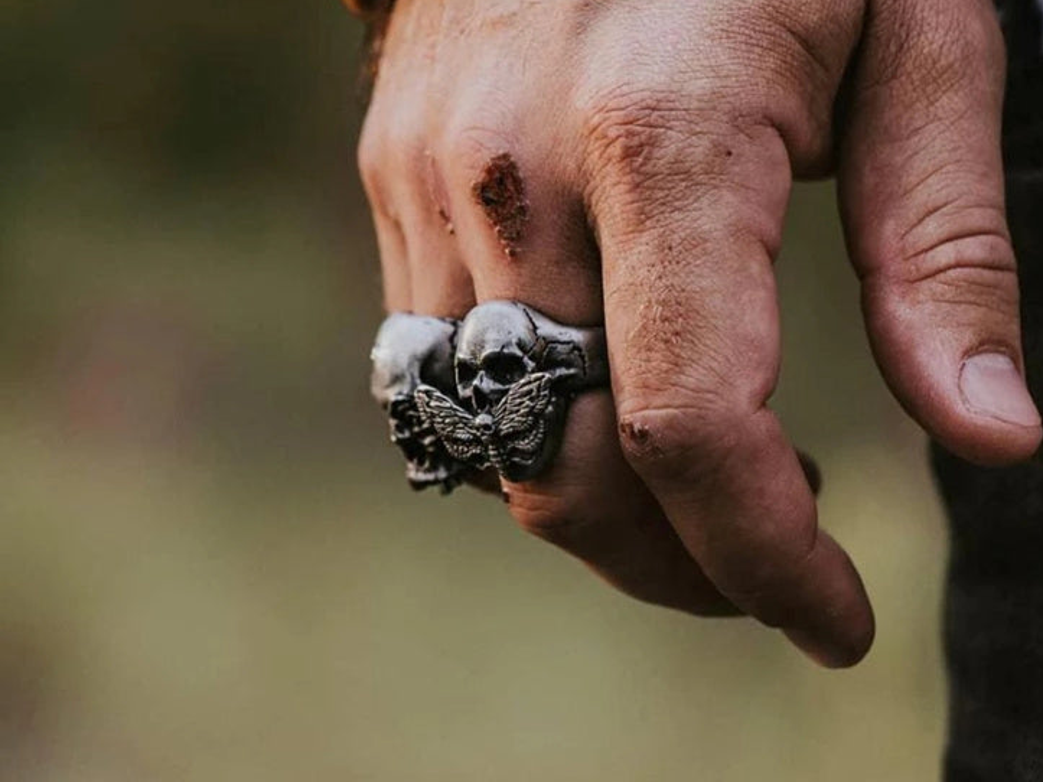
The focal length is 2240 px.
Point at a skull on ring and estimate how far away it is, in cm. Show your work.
Position in the image: (494, 354)
Edges: (473, 411), (514, 303)
Apparent span = √((514 − 473)² + (411 − 303)²) = 116 px
True span ≈ 1.5 cm
Depth = focal length × true span ÷ apparent span = 2240 × 1.5 ÷ 116 = 29.0 cm
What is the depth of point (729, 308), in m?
0.277
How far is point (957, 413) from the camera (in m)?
0.283
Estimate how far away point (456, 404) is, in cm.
30.2
